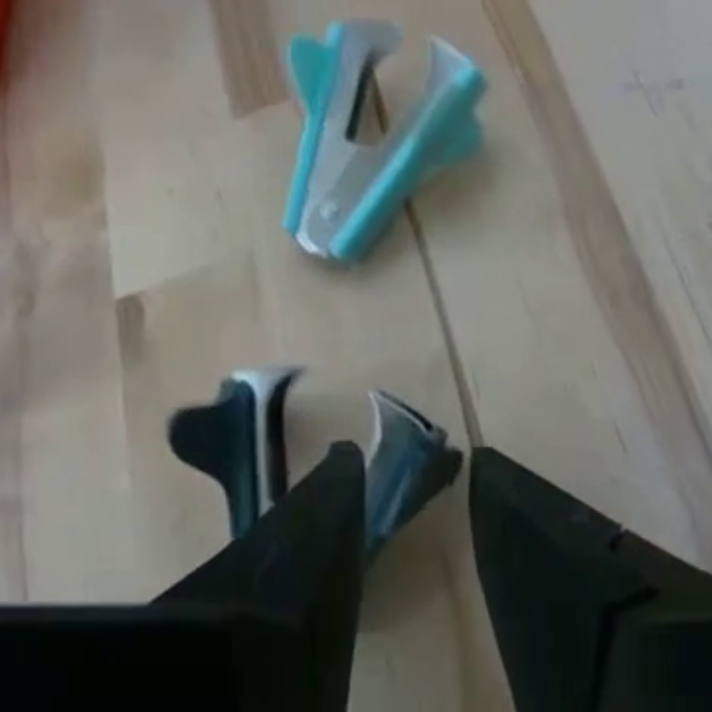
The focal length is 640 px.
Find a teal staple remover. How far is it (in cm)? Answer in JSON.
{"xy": [356, 180], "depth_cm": 14.8}
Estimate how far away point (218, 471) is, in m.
0.126
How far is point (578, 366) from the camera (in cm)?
13.5
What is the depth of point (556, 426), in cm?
13.3
